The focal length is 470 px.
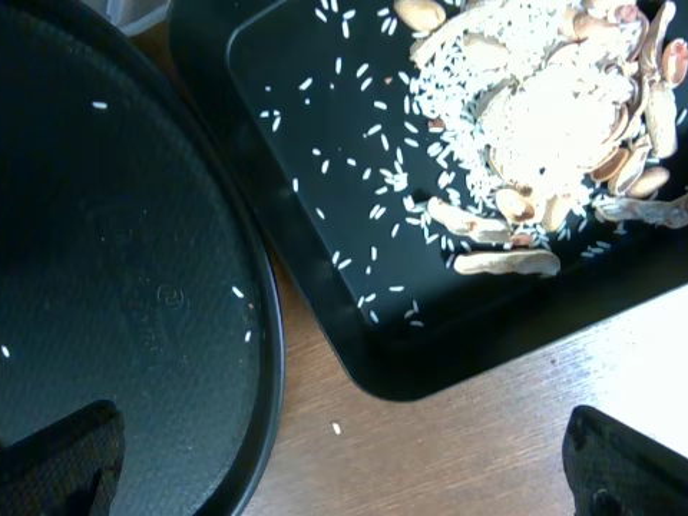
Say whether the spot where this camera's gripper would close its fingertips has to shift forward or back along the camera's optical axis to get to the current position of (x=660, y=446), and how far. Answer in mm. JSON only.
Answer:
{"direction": "back", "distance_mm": 22}

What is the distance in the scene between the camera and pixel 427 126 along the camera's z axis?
0.683 feet

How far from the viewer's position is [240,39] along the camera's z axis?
0.205m

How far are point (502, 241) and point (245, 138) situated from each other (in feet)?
0.412

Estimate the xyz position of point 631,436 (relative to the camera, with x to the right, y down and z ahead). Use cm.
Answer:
(4.8, 3.0, 7.7)

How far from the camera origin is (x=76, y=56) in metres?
0.211

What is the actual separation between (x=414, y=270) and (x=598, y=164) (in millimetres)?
93

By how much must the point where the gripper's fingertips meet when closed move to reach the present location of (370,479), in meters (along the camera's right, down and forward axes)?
(0.015, 0.088, 0.162)

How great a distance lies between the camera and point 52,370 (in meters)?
0.253

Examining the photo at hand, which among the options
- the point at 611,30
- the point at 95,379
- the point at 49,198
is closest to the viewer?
the point at 611,30

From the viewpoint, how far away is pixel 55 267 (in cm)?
23.9

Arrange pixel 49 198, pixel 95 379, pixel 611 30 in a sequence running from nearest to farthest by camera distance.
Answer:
pixel 611 30 → pixel 49 198 → pixel 95 379

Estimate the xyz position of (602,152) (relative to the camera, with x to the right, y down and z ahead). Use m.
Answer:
(0.112, -0.046, 0.200)

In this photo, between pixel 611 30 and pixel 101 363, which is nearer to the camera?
pixel 611 30

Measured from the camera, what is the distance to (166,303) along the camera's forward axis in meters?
0.237

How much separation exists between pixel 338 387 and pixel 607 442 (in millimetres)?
176

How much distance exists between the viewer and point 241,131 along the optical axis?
205 mm

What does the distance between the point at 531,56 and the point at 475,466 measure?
205 mm

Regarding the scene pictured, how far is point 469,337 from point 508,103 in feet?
0.348

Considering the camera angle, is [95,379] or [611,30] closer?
[611,30]

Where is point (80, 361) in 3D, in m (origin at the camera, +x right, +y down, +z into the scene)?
(-0.143, 0.056, 0.250)

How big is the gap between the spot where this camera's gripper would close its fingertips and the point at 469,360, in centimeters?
12.2

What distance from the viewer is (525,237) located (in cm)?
21.4

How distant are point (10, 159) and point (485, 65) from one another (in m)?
0.230

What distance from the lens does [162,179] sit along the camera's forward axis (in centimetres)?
22.2

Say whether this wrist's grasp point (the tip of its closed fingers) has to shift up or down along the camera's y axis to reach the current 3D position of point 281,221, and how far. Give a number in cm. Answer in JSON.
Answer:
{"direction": "up", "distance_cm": 5.1}

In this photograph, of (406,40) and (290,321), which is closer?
(406,40)
